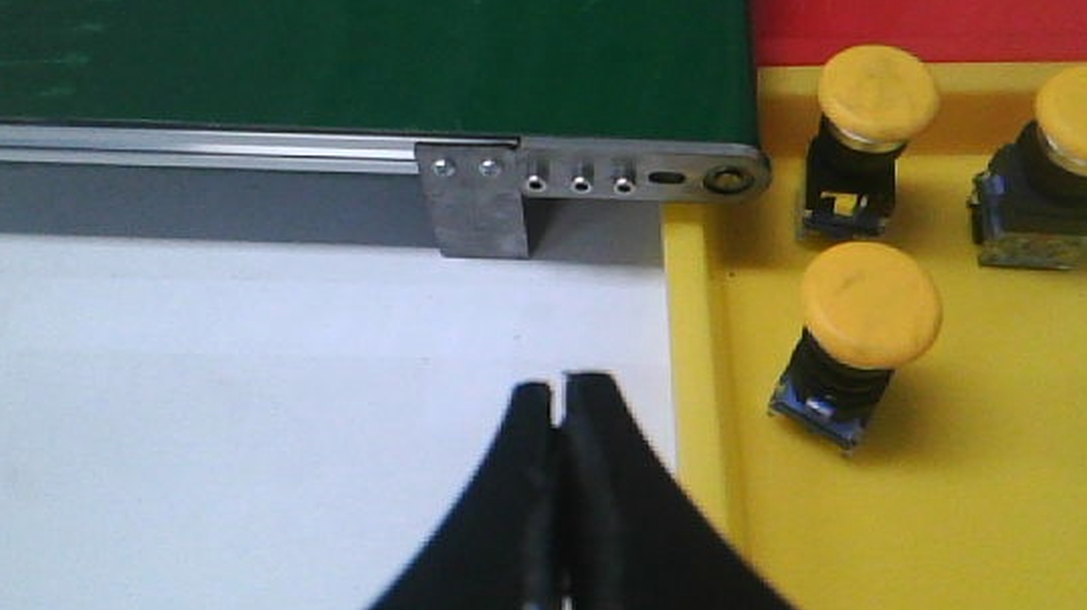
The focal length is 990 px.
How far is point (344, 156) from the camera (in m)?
0.328
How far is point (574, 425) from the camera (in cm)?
9.9
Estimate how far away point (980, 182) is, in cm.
35.9
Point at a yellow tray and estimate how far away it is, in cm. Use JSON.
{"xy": [1009, 540], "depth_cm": 30.8}
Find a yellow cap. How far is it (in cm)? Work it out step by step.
Location: (873, 310)
Opposite edges: (803, 306), (940, 306)
Size in pixels = 940 - 803 = 137 px
Physical size ≈ 3.6 cm
Distance = focal length × physical size / size in pixels = 990 × 3.6 / 137 = 26.0 cm
